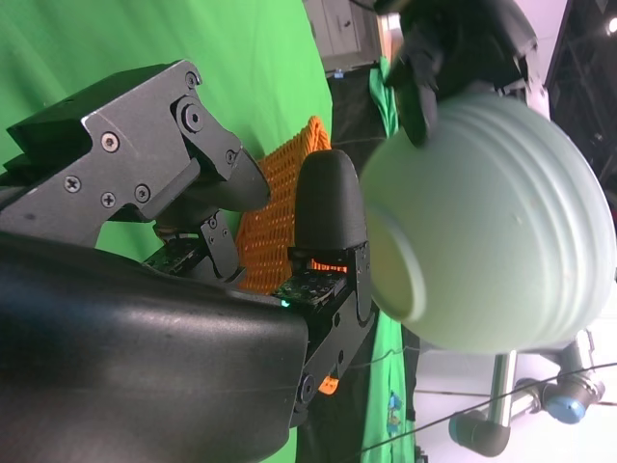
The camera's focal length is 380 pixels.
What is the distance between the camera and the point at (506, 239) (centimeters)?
20.1 cm.
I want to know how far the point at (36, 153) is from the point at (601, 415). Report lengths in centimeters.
203.3 cm.
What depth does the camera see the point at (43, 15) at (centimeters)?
21.0 cm.
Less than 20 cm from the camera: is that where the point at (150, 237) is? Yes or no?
No.
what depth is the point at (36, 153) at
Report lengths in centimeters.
9.4 cm.
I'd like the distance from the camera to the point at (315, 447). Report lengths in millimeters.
762 mm.
